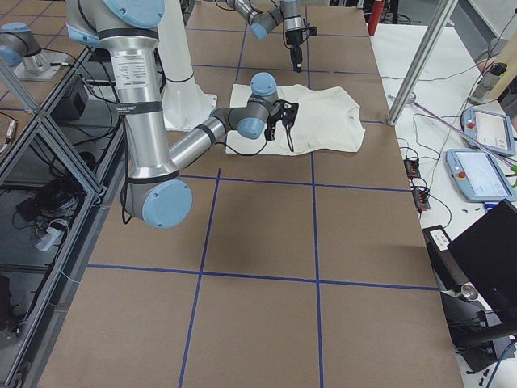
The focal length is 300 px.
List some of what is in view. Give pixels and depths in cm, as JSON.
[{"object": "white-tipped reacher grabber stick", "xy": [413, 98], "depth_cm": 169.6}, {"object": "small orange-black electronics module", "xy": [412, 167], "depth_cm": 137.8}, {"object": "grey aluminium frame post", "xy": [443, 16], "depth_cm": 102.7}, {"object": "red cylinder", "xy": [377, 12], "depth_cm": 199.0}]
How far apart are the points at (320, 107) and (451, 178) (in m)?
0.700
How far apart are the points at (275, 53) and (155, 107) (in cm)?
137.0
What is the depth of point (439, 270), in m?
1.114
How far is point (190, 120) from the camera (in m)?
1.429
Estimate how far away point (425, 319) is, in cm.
93.5
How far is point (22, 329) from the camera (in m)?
1.573
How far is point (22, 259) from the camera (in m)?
1.804
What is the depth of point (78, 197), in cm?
203.5
